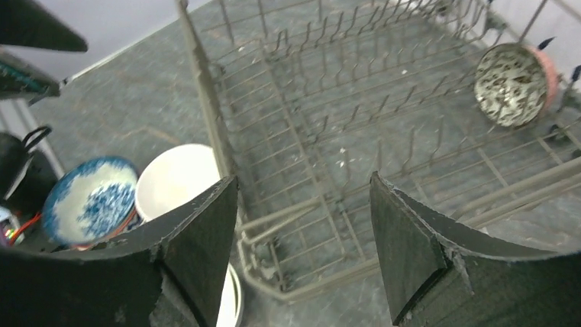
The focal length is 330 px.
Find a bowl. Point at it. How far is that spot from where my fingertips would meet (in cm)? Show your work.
Where the fingertips would meet: at (303, 182), depth ≈ 15.0 cm
Bowl: at (516, 76), depth ≈ 49.0 cm
Forward = object depth - fingertip depth = 49.0 - 15.0 = 34.0 cm
Right of the fingertips ≈ 31.5 cm
Down from the fingertips ≈ -11.9 cm
Distance = sqrt(forward^2 + right^2 + down^2) = sqrt(34.0^2 + 31.5^2 + (-11.9)^2) = 47.9 cm
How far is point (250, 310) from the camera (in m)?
0.409
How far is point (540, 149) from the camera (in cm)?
50.0
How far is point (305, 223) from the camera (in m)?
0.464
